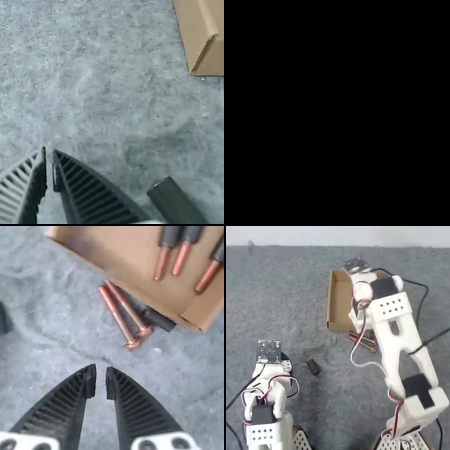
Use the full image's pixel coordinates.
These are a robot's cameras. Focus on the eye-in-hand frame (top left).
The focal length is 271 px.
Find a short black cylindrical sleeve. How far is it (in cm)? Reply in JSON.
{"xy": [179, 209], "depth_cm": 15.2}
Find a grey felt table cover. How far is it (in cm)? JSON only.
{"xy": [3, 54], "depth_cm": 21.8}
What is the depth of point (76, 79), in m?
0.203
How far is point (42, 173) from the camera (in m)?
0.118
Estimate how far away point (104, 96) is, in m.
0.195
